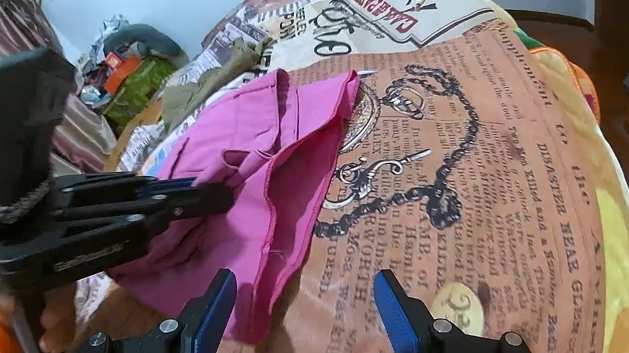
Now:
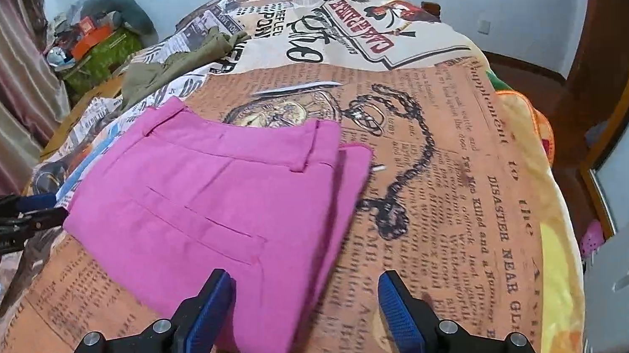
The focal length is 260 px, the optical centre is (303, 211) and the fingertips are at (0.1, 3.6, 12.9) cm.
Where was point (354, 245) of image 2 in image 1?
[406, 238]
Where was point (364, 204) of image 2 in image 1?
[414, 194]
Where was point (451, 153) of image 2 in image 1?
[497, 125]
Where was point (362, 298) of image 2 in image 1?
[418, 293]
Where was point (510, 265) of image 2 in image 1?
[570, 240]
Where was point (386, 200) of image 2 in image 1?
[436, 185]
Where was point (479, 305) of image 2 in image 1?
[539, 290]
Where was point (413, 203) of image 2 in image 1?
[465, 185]
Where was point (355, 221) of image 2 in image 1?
[406, 213]
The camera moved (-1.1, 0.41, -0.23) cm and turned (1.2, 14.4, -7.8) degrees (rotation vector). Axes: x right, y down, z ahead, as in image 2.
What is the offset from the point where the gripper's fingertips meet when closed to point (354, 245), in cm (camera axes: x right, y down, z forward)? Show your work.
Same point in image 1: (406, 238)
Lens distortion: too large to triangulate
Estimated depth ≈ 15.7 cm
Right of the camera = (x − centre x) × depth / focal length = (354 − 303) × 15.7 / 260 = 3.1 cm
Down from the camera = (y − centre y) × depth / focal length = (245 − 211) × 15.7 / 260 = 2.1 cm
From the fingertips = (right, down, depth) − fingertips = (3.1, 2.1, 15.7) − (0.1, 3.6, 12.9) = (3.0, -1.5, 2.8) cm
Would the fingertips close on that exact spot? no
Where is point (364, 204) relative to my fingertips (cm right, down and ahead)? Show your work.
Same point in image 1: (414, 194)
Lens distortion: too large to triangulate
Estimated depth ≈ 17.5 cm
Right of the camera = (x − centre x) × depth / focal length = (364 − 303) × 17.5 / 260 = 4.1 cm
Down from the camera = (y − centre y) × depth / focal length = (204 − 211) × 17.5 / 260 = -0.5 cm
From the fingertips = (right, down, depth) − fingertips = (4.1, -0.5, 17.5) − (0.1, 3.6, 12.9) = (4.0, -4.1, 4.6) cm
Would the fingertips close on that exact spot? no
